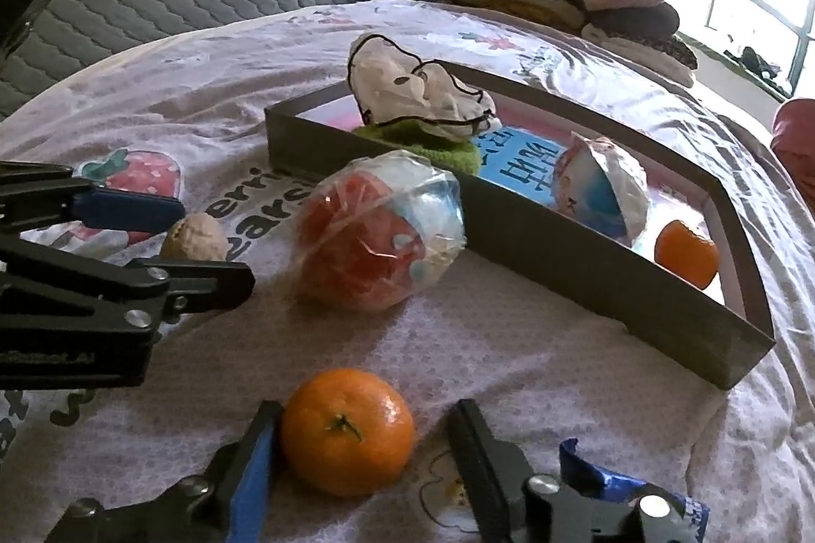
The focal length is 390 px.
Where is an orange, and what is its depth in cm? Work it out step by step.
Position in the image: (347, 436)
Edges: (285, 407), (409, 457)
Span in the image = √((409 - 285)² + (457 - 407)²) = 134 px
Real span ≈ 3.6 cm
Distance = focal length · real span / span in the image = 390 · 3.6 / 134 = 10.5 cm
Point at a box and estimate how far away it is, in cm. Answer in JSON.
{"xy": [663, 301], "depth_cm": 13.4}
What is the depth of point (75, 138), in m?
0.243
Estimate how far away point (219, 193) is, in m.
0.203
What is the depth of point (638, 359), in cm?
13.8
